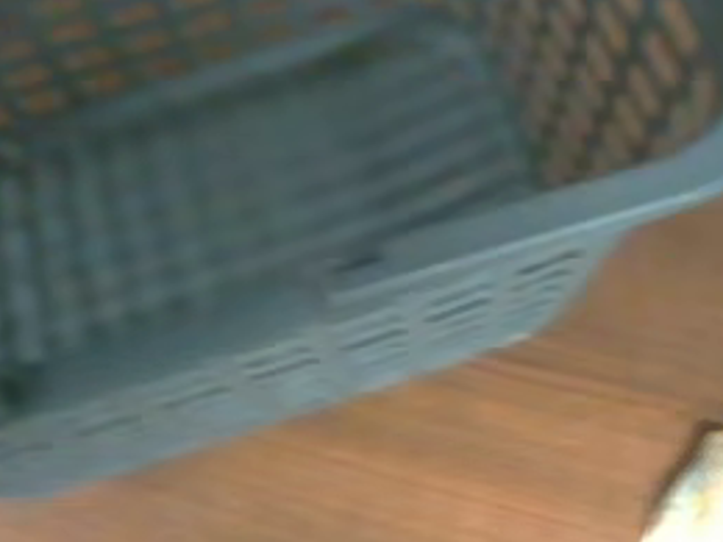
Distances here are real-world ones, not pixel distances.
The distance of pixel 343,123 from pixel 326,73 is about 39 millimeters.
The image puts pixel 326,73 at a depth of 574 millimeters.
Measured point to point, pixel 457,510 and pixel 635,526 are 96 millimeters apart.
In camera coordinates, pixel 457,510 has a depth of 497 millimeters.
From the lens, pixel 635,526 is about 485 millimeters away.
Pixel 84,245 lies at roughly 546 millimeters from the camera.
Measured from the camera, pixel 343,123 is 561 millimeters away.
